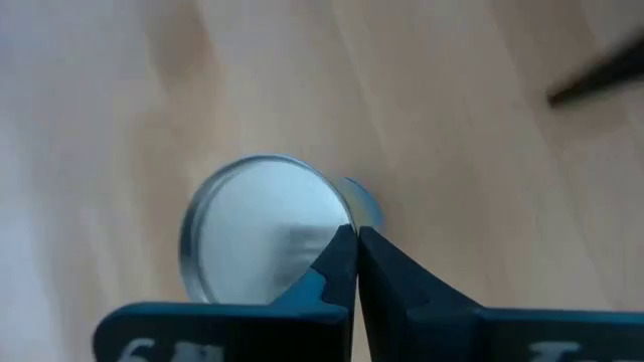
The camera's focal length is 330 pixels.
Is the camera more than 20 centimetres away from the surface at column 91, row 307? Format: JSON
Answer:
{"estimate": true}
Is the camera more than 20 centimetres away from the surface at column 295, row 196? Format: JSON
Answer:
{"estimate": false}
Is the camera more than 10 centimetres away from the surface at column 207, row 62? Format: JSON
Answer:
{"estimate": true}
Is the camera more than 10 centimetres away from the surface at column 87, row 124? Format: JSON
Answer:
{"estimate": true}
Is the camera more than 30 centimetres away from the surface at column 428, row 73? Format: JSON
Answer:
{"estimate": false}
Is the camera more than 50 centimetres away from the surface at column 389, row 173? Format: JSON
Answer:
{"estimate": false}
